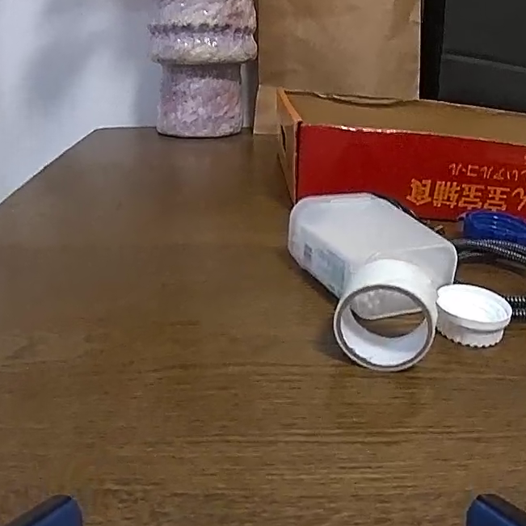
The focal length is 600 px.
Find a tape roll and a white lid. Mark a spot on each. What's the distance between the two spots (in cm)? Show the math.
Tape roll: at (370, 350), depth ≈ 27.0 cm
White lid: at (473, 317), depth ≈ 28.8 cm
Gap across the image ≈ 5.8 cm
Depth gap = 28.8 − 27.0 = 1.8 cm
Total distance = √(gap across the image² + depth gap²) = √(5.8² + 1.8²) = 6.1 cm
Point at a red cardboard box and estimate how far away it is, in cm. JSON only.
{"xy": [447, 161], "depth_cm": 43.5}
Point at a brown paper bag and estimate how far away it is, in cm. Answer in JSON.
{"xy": [339, 7], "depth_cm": 66.1}
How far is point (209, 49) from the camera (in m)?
0.63
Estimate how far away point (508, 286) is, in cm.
36.2
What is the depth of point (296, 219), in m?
0.34
